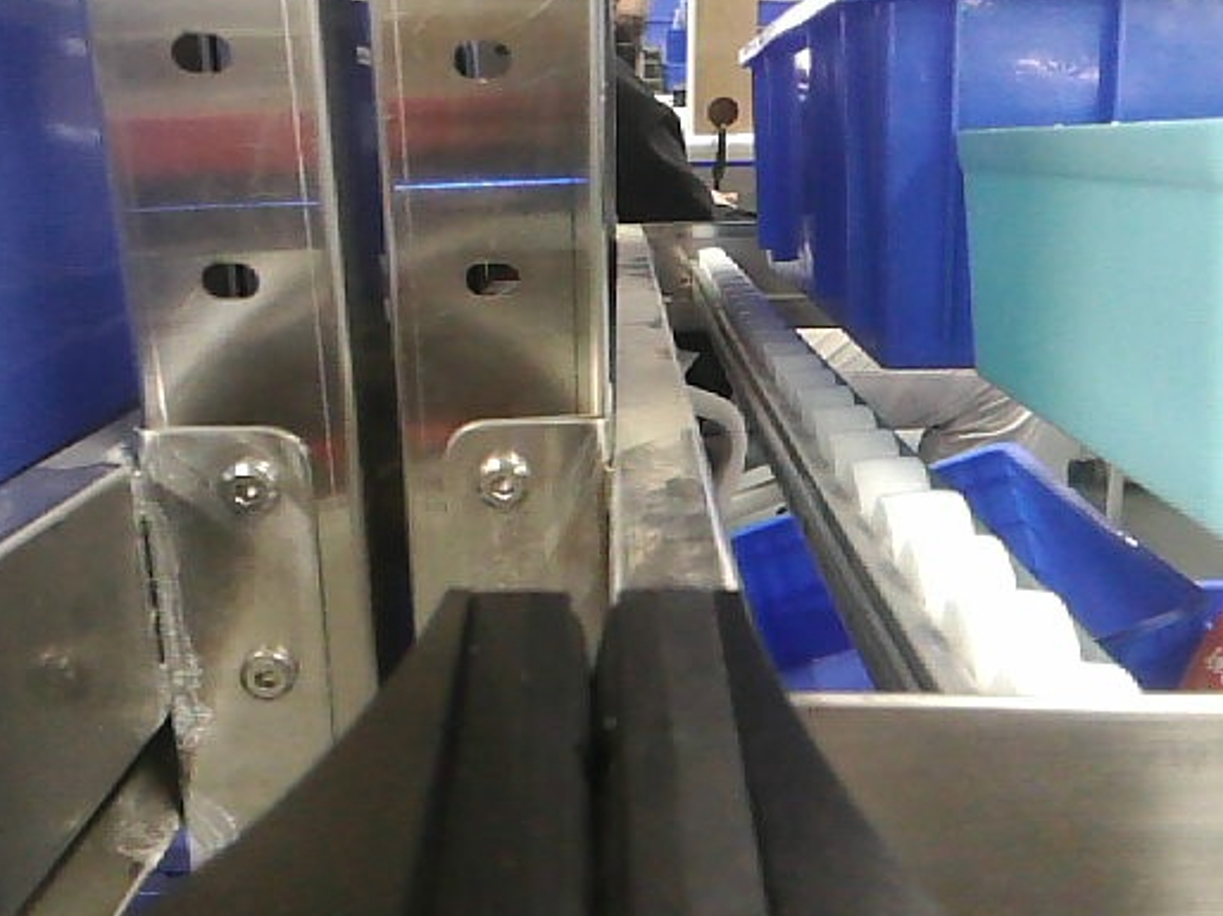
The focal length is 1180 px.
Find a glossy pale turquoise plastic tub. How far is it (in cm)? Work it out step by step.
Position in the image: (1164, 265)
Endpoints: (1158, 125), (1169, 501)
Span in the image = sqrt((1169 - 1158)^2 + (501 - 125)^2) = 376 px
Real span: about 10.2 cm
Distance from the camera = focal length * real span / span in the image = 1180 * 10.2 / 376 = 32.0 cm
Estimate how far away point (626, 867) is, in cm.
7.4
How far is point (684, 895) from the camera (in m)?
0.07
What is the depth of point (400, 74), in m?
0.25
